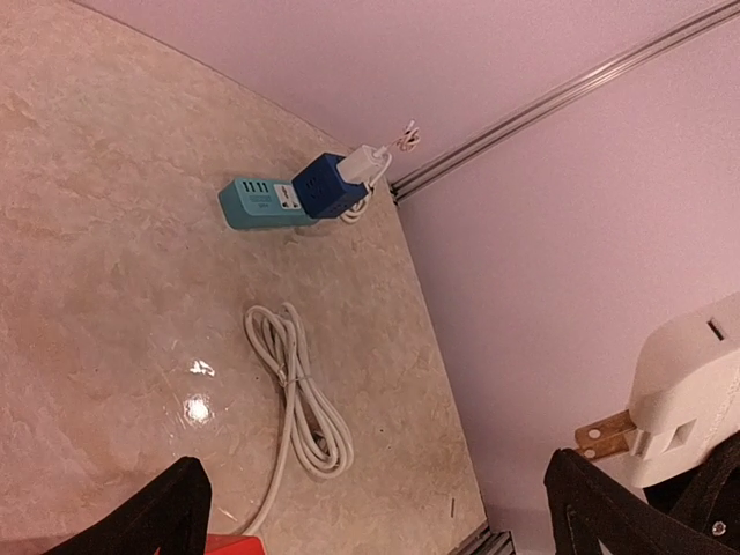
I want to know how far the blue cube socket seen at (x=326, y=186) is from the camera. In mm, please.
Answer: About 475 millimetres.
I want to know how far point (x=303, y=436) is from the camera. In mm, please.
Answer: About 366 millimetres.
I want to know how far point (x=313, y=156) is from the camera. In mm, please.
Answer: About 632 millimetres.
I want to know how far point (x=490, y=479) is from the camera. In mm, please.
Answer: About 667 millimetres.
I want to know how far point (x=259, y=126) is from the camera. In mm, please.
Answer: About 543 millimetres.
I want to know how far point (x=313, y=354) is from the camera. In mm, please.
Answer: About 446 millimetres.
